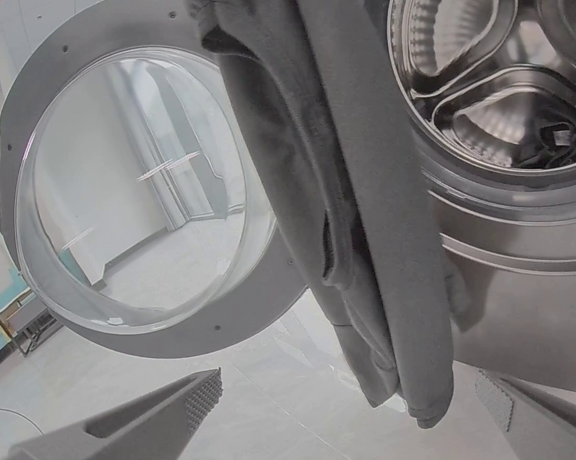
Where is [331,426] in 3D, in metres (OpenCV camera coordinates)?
(0.062, 0.337, 0.401)

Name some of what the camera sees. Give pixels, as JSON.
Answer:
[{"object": "open door", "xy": [140, 200]}]

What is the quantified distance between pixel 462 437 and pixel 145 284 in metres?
0.470

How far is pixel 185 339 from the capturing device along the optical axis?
0.331 metres

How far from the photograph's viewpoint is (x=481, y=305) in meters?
0.283

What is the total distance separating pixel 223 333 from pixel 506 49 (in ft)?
2.009

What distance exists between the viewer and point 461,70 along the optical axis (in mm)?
392

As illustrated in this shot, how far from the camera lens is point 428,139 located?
29.4 centimetres

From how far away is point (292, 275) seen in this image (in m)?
0.338

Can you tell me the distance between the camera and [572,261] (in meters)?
0.171

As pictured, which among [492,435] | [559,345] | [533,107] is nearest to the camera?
[559,345]

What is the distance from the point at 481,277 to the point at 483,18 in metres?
0.429

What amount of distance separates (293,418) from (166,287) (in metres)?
0.347

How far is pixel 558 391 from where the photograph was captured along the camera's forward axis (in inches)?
9.10

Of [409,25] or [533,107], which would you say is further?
[409,25]

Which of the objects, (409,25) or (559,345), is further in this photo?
(409,25)

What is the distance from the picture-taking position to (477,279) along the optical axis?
0.893 feet

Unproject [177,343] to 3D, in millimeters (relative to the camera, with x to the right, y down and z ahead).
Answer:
(-145, 143, 332)
